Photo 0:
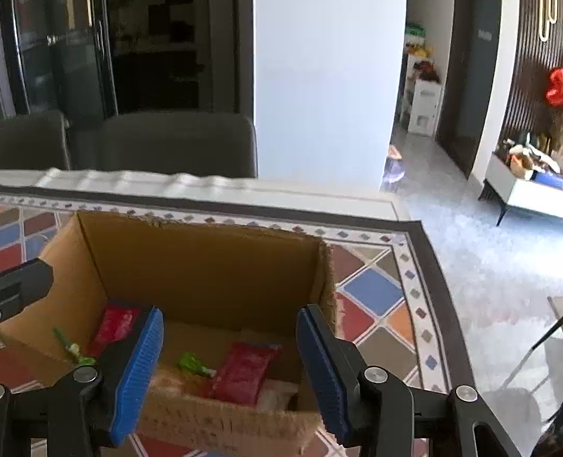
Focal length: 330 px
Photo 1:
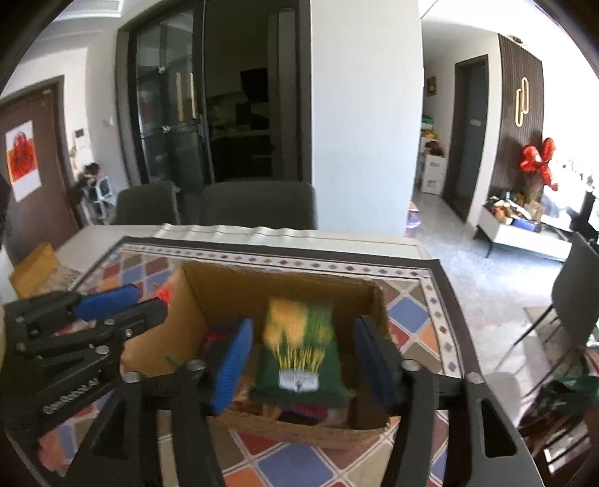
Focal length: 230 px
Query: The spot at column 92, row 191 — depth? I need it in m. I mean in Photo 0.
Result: 0.581
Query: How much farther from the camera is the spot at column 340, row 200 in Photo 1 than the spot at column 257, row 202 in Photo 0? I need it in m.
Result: 0.759
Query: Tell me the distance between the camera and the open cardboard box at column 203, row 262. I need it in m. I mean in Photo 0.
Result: 0.282
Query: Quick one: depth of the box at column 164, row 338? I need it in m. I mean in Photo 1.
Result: 0.217
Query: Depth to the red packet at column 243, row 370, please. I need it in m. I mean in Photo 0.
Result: 0.276
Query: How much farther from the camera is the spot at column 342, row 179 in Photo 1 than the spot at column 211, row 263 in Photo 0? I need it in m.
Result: 0.979
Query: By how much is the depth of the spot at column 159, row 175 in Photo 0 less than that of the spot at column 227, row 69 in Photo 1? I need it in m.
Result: 1.797
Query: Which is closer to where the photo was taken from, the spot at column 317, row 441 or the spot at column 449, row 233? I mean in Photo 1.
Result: spot at column 317, row 441
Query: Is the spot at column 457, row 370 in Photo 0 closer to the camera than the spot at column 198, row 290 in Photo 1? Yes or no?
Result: no
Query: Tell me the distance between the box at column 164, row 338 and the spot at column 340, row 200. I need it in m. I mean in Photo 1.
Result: 1.264
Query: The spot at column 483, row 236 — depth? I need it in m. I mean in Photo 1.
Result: 1.813
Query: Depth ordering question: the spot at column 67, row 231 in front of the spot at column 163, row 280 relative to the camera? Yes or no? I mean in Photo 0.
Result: yes
